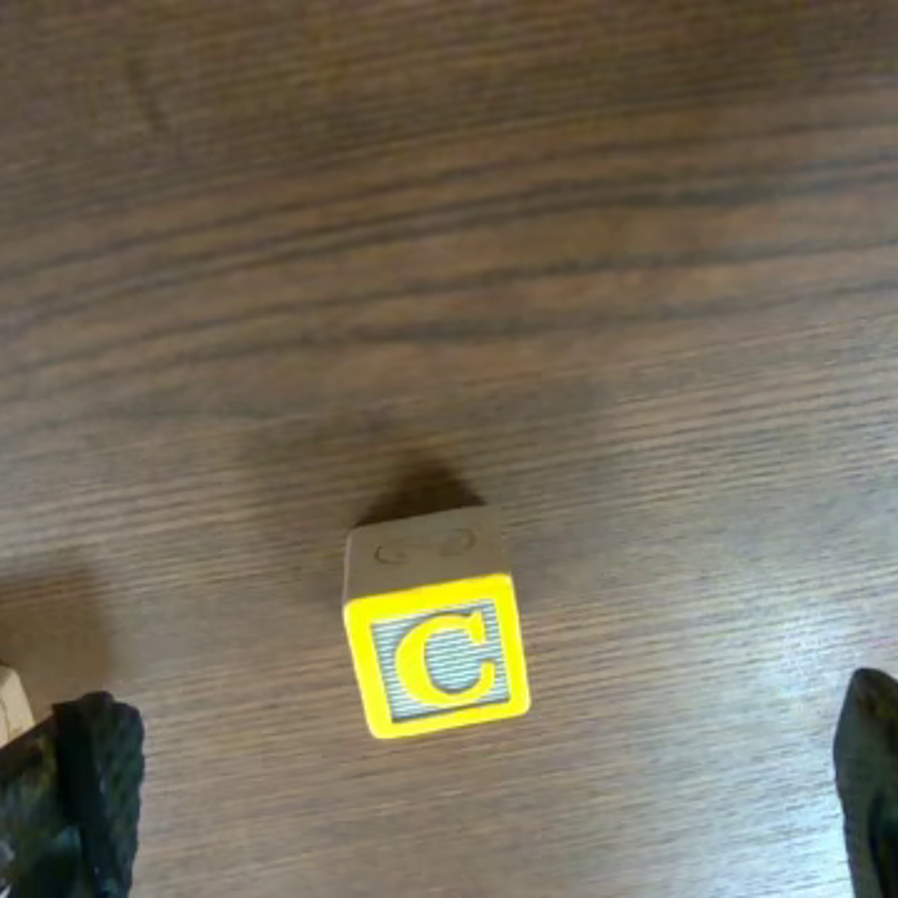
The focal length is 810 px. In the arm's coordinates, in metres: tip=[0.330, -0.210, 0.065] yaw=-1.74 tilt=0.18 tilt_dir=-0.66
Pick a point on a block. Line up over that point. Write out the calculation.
Block: at (430, 594)
Going straight down, the gripper lands at: (433, 557)
Offset right in the picture ~ -0.001 m
Offset up in the picture ~ -0.004 m
Picture right, in the arm's axes = (cos(yaw), sin(yaw)) = (cos(-1.74), sin(-1.74)) = (-0.168, -0.986)
Picture up, in the arm's axes = (-sin(yaw), cos(yaw)) = (0.986, -0.168)
Move = offset right * picture right + offset up * picture up = -0.001 * (-0.168, -0.986) + (-0.004) * (0.986, -0.168) = (-0.004, 0.002) m
Goal = tip + move = (0.330, -0.210) + (-0.004, 0.002) = (0.326, -0.208) m
Length of the move = sqrt((-0.004)**2 + 0.002**2) = 0.004 m
Lined up before the move (within 0.02 m)? 0.004 < 0.02, so yes
